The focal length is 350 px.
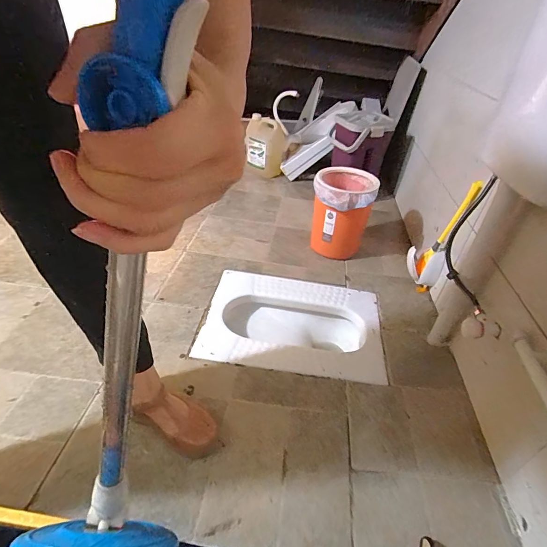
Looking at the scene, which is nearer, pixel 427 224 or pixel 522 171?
pixel 522 171

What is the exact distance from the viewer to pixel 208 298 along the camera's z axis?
112.4 cm

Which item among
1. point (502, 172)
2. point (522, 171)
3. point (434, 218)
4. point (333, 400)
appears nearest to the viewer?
point (522, 171)

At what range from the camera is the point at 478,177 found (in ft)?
3.315

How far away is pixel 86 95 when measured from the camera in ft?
0.567

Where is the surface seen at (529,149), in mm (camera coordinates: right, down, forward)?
(490, -234, 659)

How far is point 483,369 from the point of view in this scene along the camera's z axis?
0.820 metres

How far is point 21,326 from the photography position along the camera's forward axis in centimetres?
97.3

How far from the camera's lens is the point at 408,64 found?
5.685 feet

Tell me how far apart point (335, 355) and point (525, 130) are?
0.680m

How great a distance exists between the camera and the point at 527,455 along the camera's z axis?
2.055ft

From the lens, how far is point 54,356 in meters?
0.904

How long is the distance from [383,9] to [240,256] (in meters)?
1.560

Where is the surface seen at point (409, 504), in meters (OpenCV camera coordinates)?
(0.270, 0.459, 0.644)

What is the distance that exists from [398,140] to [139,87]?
6.031ft

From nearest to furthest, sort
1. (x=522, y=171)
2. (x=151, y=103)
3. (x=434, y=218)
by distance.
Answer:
(x=151, y=103), (x=522, y=171), (x=434, y=218)

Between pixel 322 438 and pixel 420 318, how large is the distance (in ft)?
1.811

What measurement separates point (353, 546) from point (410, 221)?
126.6cm

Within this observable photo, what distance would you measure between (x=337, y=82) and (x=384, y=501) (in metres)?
2.148

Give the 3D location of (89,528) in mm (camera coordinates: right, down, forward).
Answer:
(-193, 271, 367)

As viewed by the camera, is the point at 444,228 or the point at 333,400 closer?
the point at 333,400

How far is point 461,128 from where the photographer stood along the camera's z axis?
121.8 centimetres

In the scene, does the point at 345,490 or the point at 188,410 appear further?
the point at 188,410
